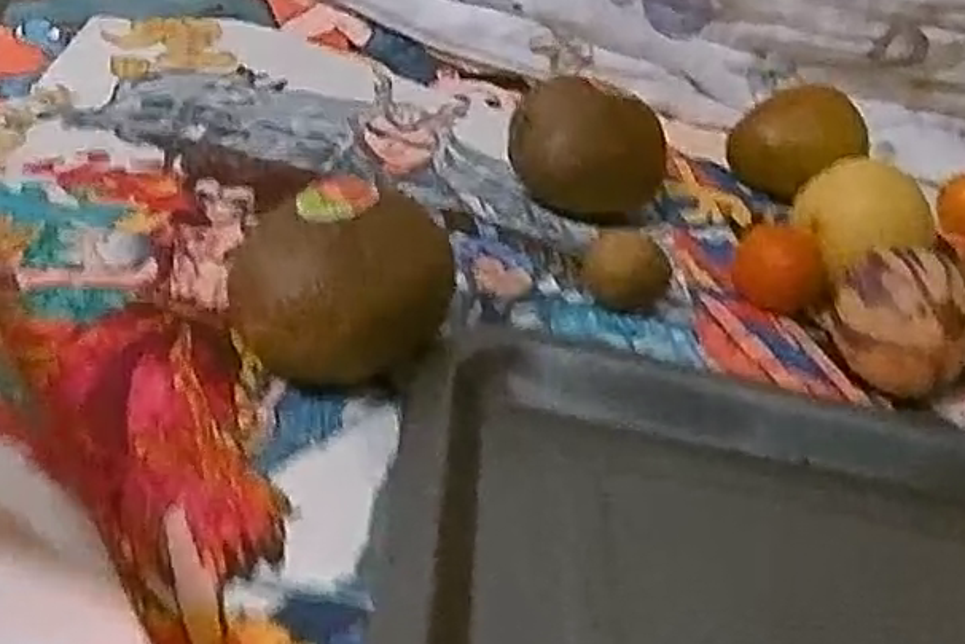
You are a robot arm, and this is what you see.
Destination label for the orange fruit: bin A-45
Kindly provide the distance between the empty metal tray near column 808, row 569 and the big brown kiwi near column 341, row 290.
14.0 cm

What's the minimum gripper opening that fits around the big brown kiwi near column 341, row 290?
5.8 cm

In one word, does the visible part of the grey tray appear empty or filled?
Empty

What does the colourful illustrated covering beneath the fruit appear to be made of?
It appears to be made of printed fabric.

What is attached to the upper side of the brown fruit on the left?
A small red and green sticker

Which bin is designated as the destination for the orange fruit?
The designated destination is bin A-45.

Report the depth value at the empty metal tray near column 808, row 569.
28.1 cm

